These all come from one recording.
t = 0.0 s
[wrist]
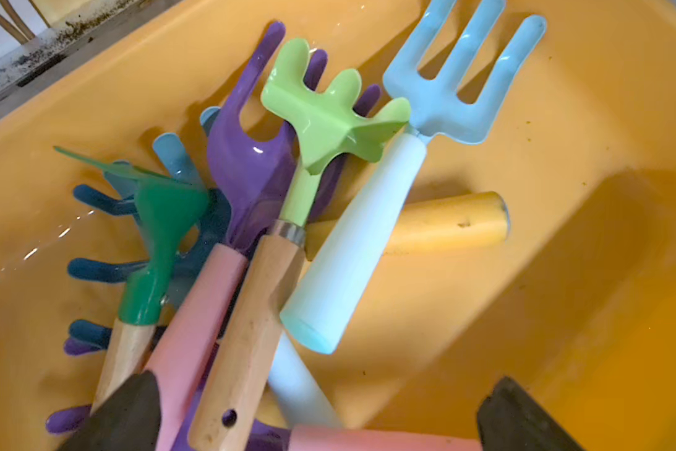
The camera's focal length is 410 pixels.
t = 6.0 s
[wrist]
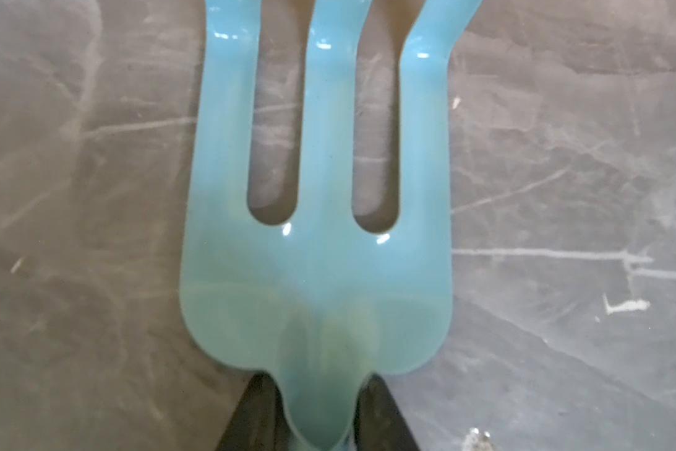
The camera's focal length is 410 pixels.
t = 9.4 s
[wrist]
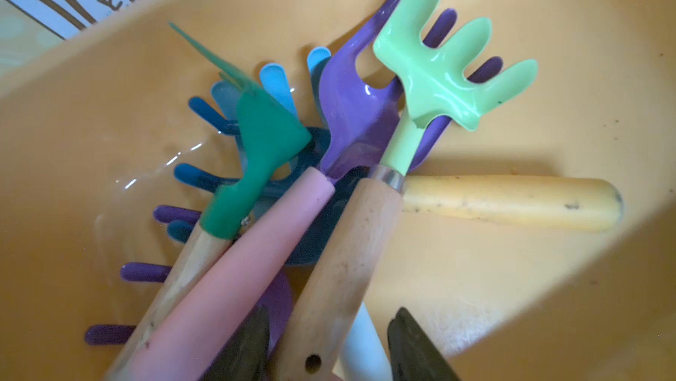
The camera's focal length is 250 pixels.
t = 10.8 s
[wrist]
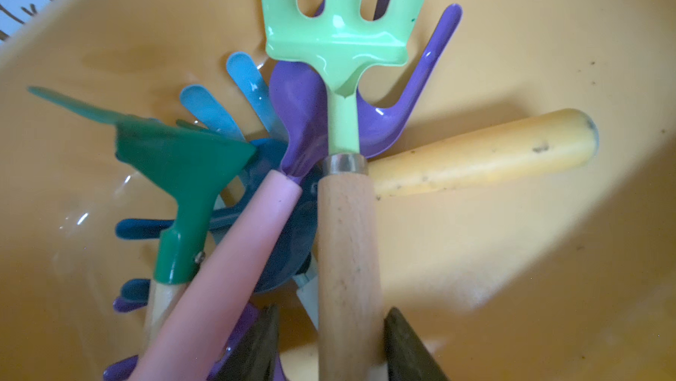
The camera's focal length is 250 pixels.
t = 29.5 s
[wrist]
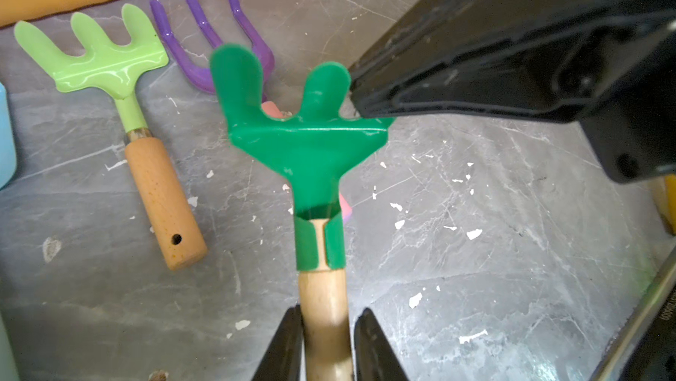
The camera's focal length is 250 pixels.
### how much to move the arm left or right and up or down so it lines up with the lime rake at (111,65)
153 millimeters to the left and 74 millimeters up

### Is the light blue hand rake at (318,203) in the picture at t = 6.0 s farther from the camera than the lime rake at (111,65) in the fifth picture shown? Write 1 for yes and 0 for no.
0

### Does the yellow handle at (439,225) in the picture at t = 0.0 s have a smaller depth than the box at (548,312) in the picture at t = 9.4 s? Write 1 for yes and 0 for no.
0

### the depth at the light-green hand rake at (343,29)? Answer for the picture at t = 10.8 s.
116 millimeters

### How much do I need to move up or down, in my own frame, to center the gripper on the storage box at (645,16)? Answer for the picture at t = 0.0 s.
59 millimeters up

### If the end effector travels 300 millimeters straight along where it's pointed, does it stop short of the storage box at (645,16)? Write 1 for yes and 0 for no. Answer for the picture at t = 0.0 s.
0

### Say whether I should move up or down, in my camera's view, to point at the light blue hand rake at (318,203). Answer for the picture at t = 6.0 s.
Up

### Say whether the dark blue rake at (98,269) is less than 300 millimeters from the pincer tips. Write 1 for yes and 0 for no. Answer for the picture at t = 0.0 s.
1

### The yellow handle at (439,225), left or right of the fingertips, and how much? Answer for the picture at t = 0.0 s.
66 millimeters to the right

